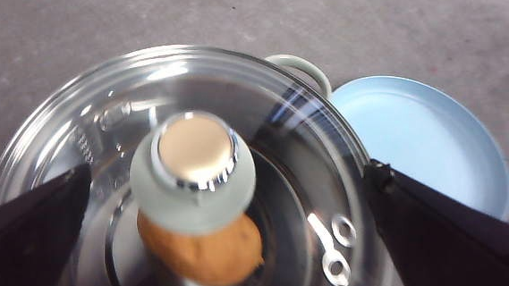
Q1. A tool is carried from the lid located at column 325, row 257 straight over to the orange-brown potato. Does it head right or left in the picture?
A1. Left

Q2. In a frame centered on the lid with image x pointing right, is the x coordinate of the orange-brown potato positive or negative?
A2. Negative

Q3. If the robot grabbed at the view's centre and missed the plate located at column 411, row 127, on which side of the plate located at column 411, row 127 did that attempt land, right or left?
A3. Left

